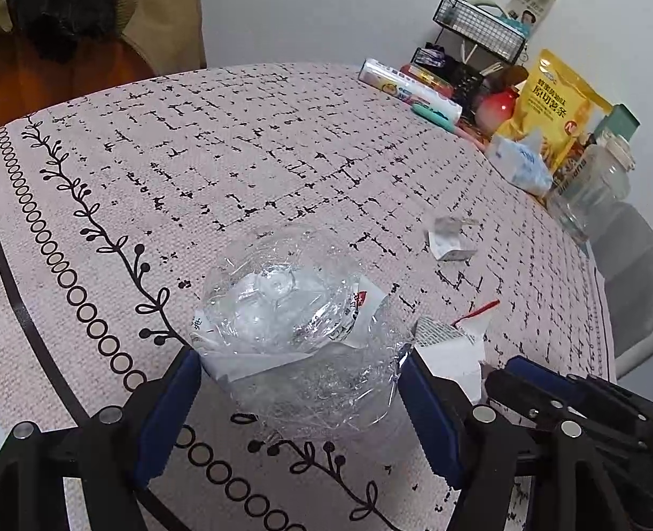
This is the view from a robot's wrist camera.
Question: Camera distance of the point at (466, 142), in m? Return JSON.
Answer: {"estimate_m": 0.531}

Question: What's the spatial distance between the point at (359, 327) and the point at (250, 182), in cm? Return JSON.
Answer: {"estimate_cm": 16.1}

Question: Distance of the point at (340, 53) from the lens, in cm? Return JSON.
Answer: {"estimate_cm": 103.3}

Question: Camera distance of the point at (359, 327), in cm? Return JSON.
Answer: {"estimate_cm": 11.2}

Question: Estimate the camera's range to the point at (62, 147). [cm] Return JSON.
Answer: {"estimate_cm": 18.3}

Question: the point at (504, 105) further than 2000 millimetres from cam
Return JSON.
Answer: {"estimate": false}

